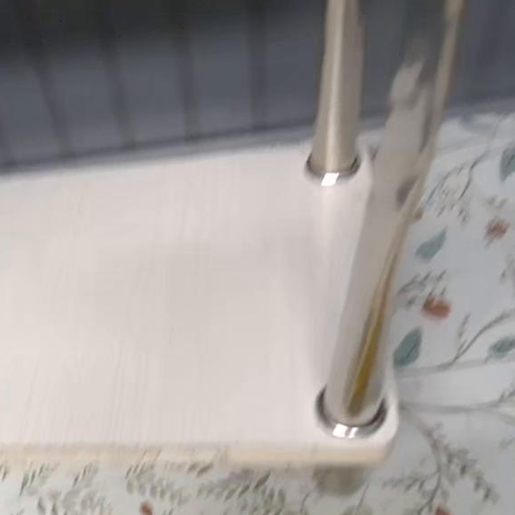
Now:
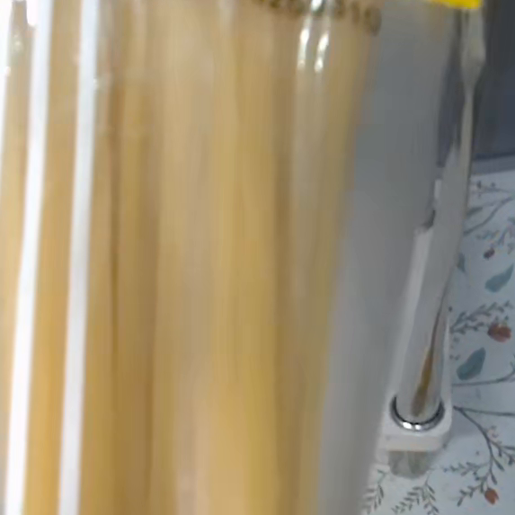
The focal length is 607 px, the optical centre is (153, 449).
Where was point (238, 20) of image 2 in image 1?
out of view
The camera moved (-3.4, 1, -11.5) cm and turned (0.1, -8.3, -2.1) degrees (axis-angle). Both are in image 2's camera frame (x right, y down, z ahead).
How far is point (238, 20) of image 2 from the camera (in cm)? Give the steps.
Match in image 1: out of view, so can't triangulate
Estimated depth ≈ 5.1 cm
